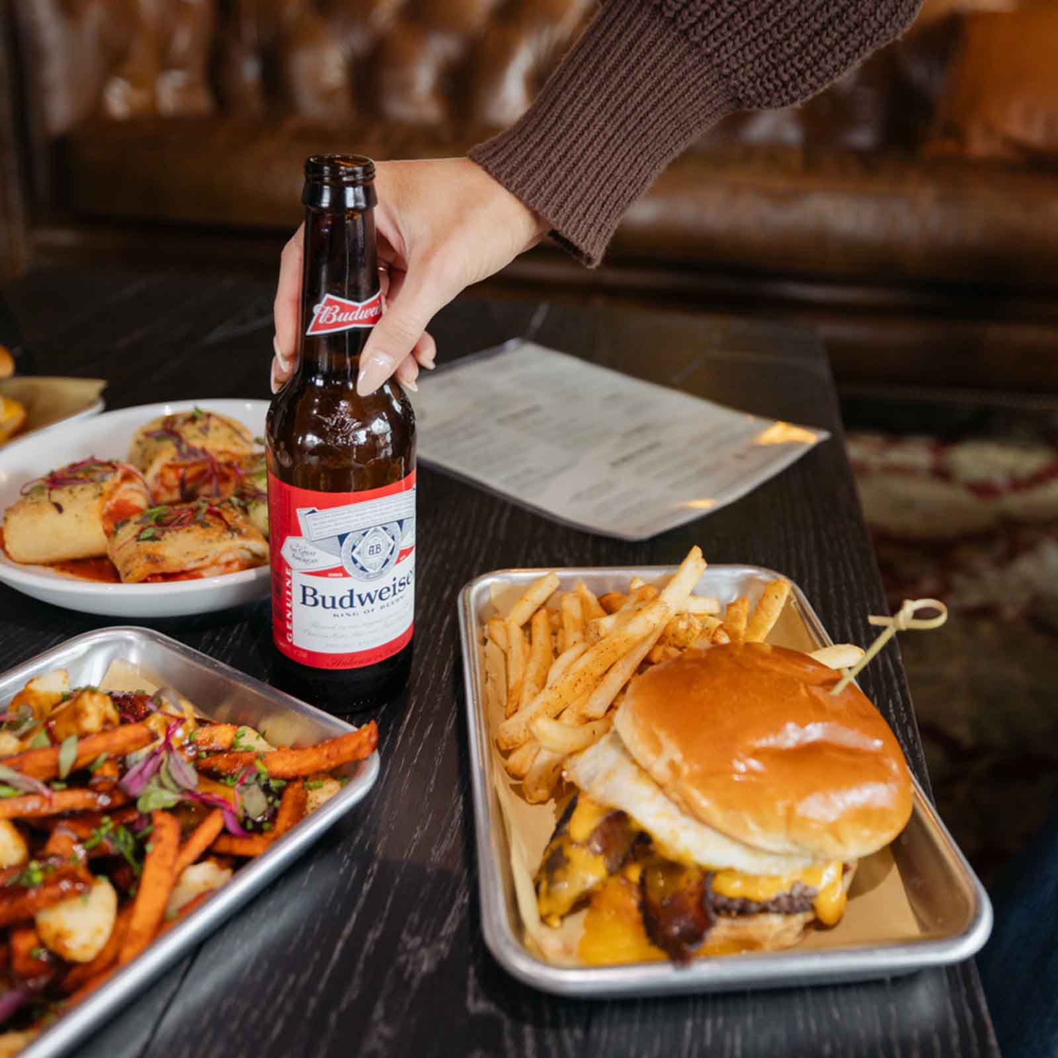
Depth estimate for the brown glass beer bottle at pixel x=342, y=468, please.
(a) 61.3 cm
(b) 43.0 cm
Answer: (a) 61.3 cm
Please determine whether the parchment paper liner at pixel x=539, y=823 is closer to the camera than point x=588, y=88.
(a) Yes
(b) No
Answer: (a) Yes
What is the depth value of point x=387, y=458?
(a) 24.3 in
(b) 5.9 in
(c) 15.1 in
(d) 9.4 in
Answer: (a) 24.3 in
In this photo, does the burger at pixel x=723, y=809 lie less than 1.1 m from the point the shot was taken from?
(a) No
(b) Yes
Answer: (b) Yes
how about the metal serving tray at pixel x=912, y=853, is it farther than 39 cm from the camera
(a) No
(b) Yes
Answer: (b) Yes
